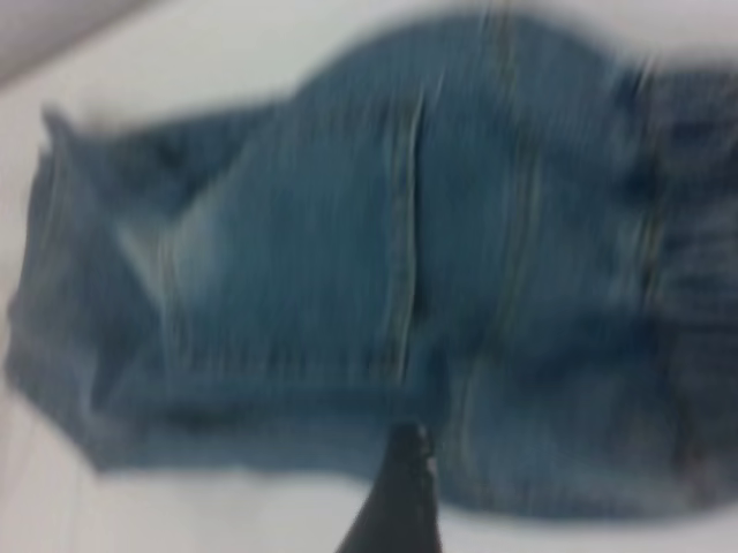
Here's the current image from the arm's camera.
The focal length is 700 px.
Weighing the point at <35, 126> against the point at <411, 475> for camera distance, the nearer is the point at <411, 475>.
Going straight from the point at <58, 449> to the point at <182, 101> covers 248mm.
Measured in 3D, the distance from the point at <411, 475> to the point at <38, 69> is 600mm.
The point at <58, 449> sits 477mm from the camera.
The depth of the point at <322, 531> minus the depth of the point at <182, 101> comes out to -124mm.
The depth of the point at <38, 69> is 593mm.
